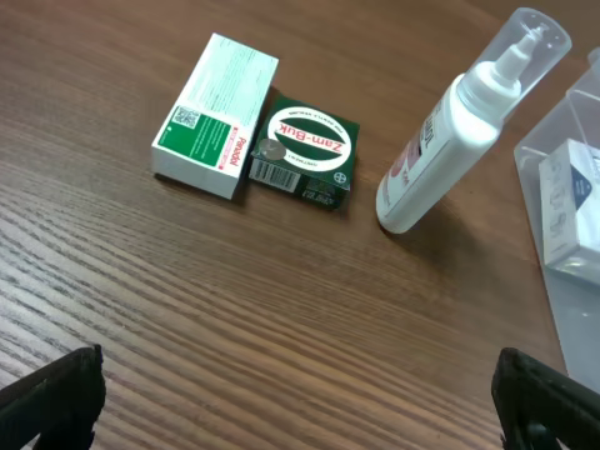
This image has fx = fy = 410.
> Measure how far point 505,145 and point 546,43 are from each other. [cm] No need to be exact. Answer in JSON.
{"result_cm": 21}
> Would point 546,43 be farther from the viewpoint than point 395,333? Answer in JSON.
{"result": false}
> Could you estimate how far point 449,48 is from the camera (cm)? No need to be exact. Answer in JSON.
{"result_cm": 44}
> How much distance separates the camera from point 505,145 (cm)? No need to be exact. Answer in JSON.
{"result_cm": 37}
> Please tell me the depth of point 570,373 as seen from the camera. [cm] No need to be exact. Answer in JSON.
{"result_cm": 26}
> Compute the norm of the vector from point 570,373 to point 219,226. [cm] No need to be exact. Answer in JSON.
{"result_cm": 24}
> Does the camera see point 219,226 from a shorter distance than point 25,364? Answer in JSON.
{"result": false}
